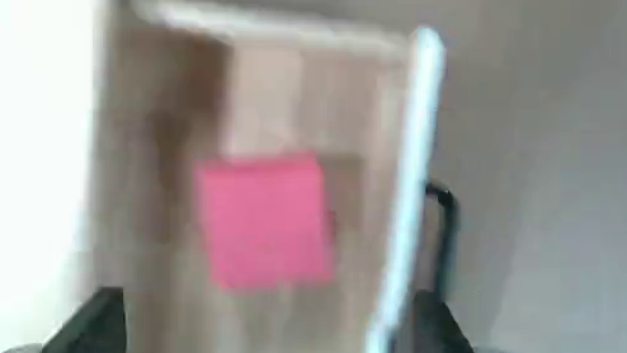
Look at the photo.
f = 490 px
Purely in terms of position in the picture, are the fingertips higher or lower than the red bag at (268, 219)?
lower

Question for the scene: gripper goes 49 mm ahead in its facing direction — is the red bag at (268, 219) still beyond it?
yes

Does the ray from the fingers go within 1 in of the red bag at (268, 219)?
yes

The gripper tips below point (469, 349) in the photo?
no

